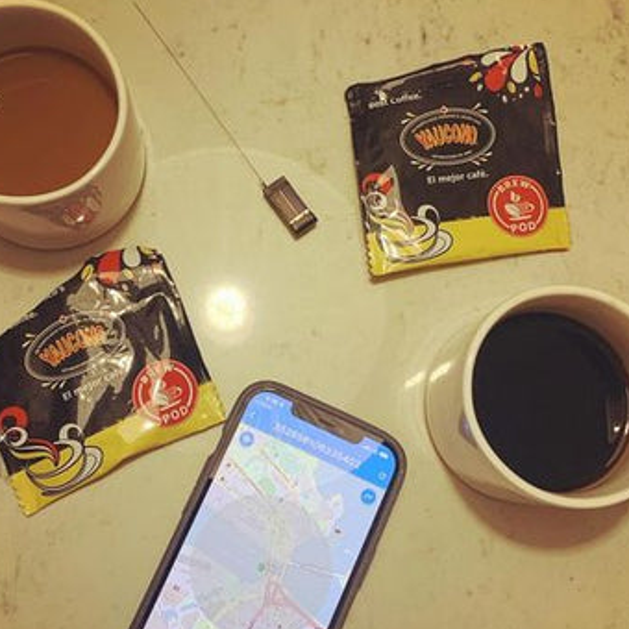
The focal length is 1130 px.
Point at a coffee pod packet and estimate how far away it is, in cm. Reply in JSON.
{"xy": [93, 378], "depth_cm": 42.7}
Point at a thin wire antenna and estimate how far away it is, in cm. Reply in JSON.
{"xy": [272, 189], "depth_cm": 43.4}
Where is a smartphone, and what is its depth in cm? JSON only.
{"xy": [252, 594], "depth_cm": 41.7}
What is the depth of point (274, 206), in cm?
43.5
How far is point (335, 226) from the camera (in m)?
0.437
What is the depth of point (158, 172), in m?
0.439
